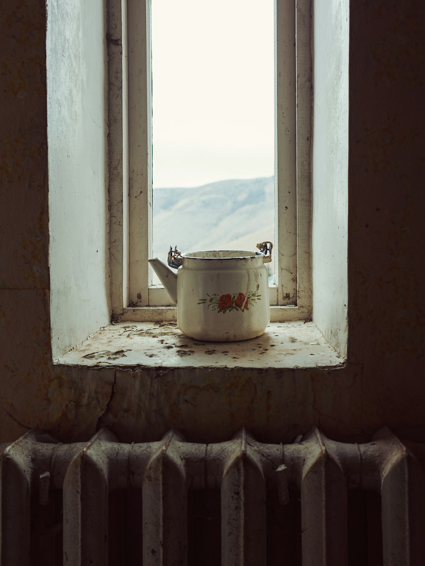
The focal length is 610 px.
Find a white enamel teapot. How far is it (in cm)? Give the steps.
Position in the image: (219, 291)
Edge pixels: (158, 277), (269, 305)
Apparent span = √((269 − 158)² + (305 − 277)²) = 114 px
Actual span ≈ 23.0 cm
Distance from the camera = focal length × actual span ÷ apparent span = 610 × 23.0 ÷ 114 = 123.1 cm
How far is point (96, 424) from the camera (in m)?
1.129
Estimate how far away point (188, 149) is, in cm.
155.8
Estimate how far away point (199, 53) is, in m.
1.494
